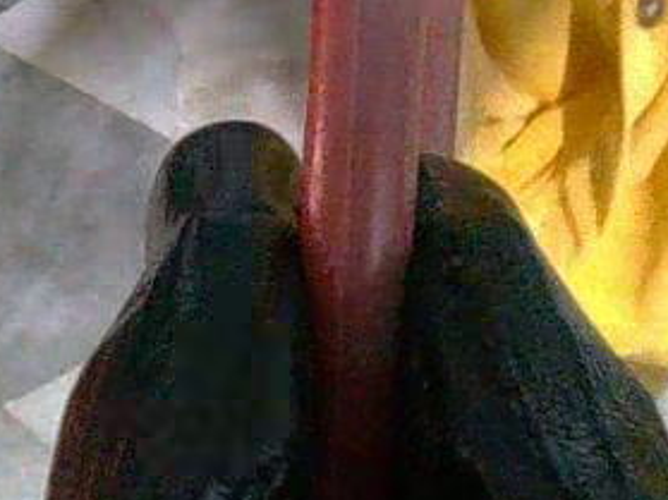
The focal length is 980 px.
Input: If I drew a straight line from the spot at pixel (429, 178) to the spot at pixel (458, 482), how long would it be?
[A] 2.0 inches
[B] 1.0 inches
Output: [B] 1.0 inches
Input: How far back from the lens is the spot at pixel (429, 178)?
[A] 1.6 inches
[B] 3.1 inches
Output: [B] 3.1 inches
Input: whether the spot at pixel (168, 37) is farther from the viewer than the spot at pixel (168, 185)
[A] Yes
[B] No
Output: [A] Yes
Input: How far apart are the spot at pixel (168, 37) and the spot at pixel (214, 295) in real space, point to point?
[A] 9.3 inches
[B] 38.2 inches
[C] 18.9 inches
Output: [B] 38.2 inches
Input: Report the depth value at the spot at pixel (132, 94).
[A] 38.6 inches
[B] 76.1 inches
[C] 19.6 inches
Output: [A] 38.6 inches
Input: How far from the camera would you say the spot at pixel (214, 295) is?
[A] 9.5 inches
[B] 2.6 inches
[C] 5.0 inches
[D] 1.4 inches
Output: [B] 2.6 inches
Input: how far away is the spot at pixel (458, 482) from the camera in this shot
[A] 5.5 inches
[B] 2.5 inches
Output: [B] 2.5 inches
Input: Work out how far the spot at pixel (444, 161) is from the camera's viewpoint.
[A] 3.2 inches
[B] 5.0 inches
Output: [A] 3.2 inches
